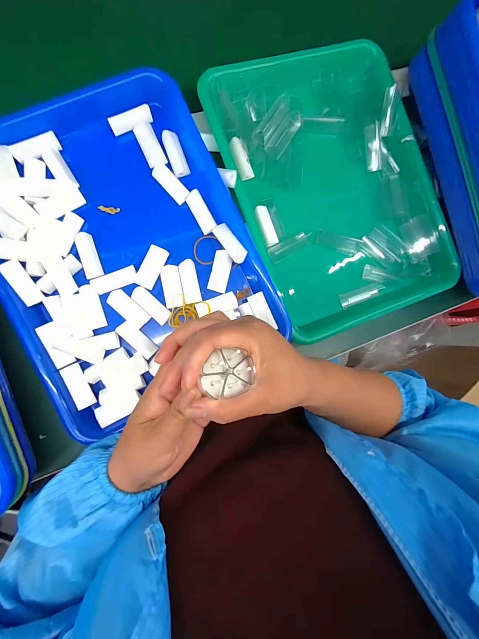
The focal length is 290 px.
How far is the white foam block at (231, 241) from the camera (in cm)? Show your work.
Edges: (216, 225), (244, 261)
Real size ~ 5.0 cm
Apparent size = sqrt((244 - 216)**2 + (261 - 225)**2) = 46 px
Depth = focal length * real size / apparent size = 290 * 5.0 / 46 = 31.5 cm
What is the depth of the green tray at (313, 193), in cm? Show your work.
Edges: (281, 55), (379, 317)
Real size ~ 35.4 cm
Apparent size = sqrt((379 - 281)**2 + (317 - 55)**2) = 280 px
Depth = focal length * real size / apparent size = 290 * 35.4 / 280 = 36.7 cm
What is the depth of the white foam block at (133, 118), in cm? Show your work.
Edges: (110, 128), (151, 112)
Real size ~ 4.7 cm
Apparent size = sqrt((151 - 110)**2 + (128 - 112)**2) = 44 px
Depth = focal length * real size / apparent size = 290 * 4.7 / 44 = 31.0 cm
